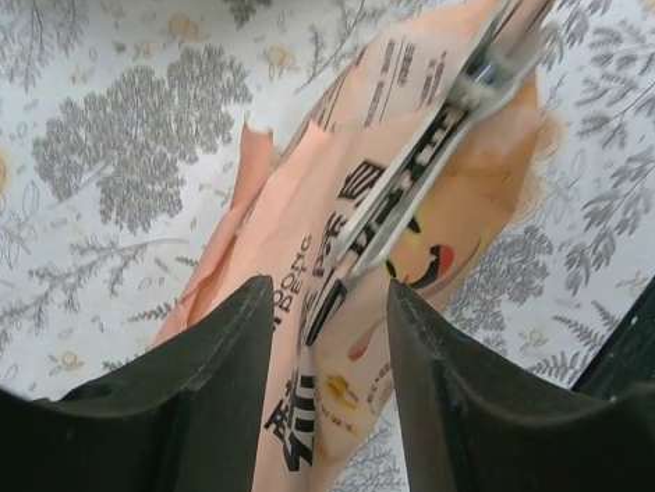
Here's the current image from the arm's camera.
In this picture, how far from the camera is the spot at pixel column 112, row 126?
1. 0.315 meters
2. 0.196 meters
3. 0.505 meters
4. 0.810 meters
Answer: 1.
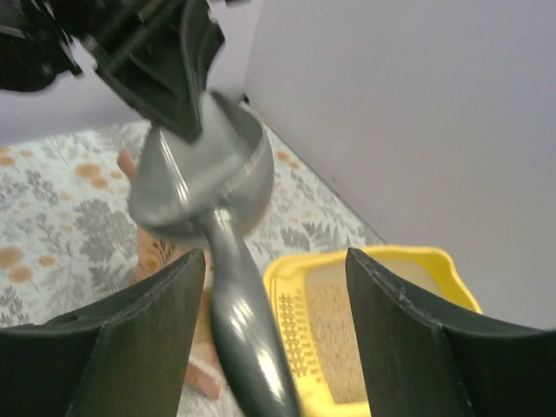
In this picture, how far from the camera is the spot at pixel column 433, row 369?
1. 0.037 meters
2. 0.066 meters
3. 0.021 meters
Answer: 2.
